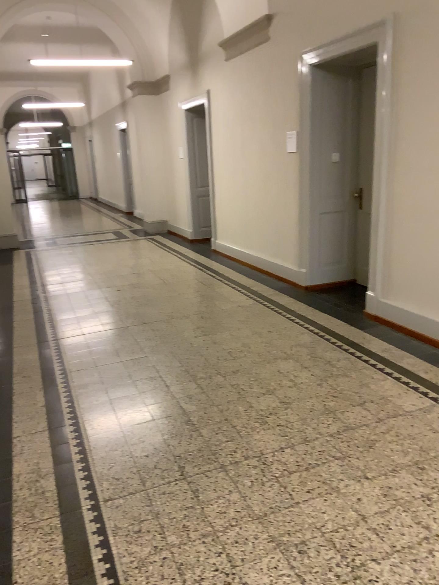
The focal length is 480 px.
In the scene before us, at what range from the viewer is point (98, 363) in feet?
12.5

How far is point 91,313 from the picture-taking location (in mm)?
4953

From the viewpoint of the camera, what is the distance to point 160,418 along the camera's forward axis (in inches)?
117

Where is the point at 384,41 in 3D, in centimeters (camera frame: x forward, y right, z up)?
(381, 130, 193)

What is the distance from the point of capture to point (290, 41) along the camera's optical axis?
4.84 meters

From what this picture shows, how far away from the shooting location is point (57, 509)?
222cm

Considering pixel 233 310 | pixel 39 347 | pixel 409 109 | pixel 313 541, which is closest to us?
pixel 313 541

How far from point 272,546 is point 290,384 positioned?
1.44m

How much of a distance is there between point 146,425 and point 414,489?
1.49 metres

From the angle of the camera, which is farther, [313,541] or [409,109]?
[409,109]

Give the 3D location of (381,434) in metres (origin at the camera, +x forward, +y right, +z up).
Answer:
(2.69, 0.91, -0.82)

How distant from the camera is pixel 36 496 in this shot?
232 cm

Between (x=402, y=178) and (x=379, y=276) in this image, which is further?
(x=379, y=276)

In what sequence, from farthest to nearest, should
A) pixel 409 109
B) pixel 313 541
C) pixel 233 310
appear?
pixel 233 310
pixel 409 109
pixel 313 541

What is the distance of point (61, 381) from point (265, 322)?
6.17 ft

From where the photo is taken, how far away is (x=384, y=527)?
202 centimetres

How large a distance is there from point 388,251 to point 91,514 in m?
3.15

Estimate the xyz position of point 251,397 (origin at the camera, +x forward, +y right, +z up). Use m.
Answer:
(3.17, 0.22, -0.73)

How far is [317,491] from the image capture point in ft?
7.42

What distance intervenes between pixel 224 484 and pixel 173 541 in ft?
1.34

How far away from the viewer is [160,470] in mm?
2467

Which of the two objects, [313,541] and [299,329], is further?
[299,329]

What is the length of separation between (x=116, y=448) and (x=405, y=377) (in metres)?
1.98
